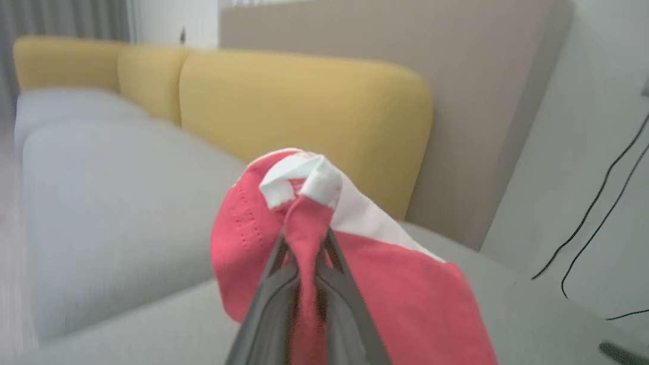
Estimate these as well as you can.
Prompt: dist the spot at [13, 207] to the spot at [533, 259] in m? No need to be exact. Answer in JSON.
Response: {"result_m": 1.97}

Prompt: dist the spot at [17, 14] to the spot at [175, 38] in m? No need to be exact. Answer in JSON.
Response: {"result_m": 1.53}

Prompt: dist the spot at [347, 64] to the spot at [527, 92] in m? No need to be exact. Answer in JSON.
Response: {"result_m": 0.44}

Prompt: depth of the spot at [175, 38]
Measure in m. No need to be exact. Answer in JSON.
Response: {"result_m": 2.10}

Prompt: what is the distance from camera to the spot at [13, 207] minus the distance to the spot at [533, 259]
Measure in m. No need to be exact. Answer in JSON.
Response: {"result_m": 0.16}

Prompt: What's the range from the camera to the spot at [527, 92] in m? No need to be exact. Answer in JSON.
Response: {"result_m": 0.74}

Prompt: Estimate how far from the lens the spot at [347, 64] is. Measure in m. No need to be exact. Answer in JSON.
Response: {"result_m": 0.76}

Prompt: The spot at [17, 14] is how far from the camera in m? No need to be exact. Answer in JSON.
Response: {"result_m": 2.24}

